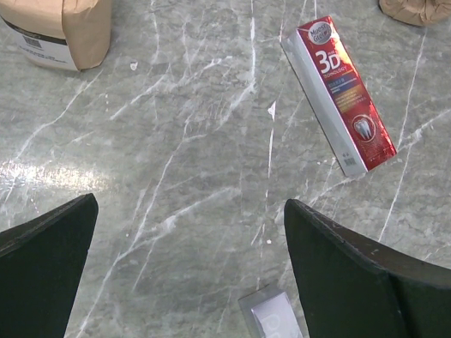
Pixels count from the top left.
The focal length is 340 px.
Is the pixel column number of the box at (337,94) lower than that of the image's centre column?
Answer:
No
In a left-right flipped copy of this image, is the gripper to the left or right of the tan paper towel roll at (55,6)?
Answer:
Left
